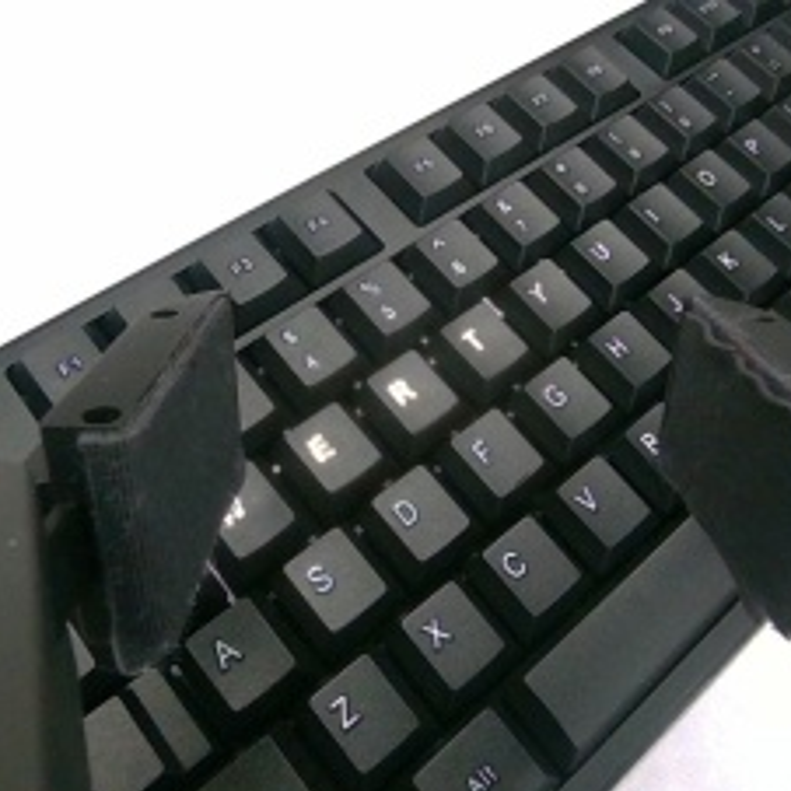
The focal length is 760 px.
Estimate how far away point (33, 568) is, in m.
0.065
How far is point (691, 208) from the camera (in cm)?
17.9
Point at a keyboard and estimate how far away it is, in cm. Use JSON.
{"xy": [775, 155], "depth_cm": 18.4}
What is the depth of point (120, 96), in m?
0.194
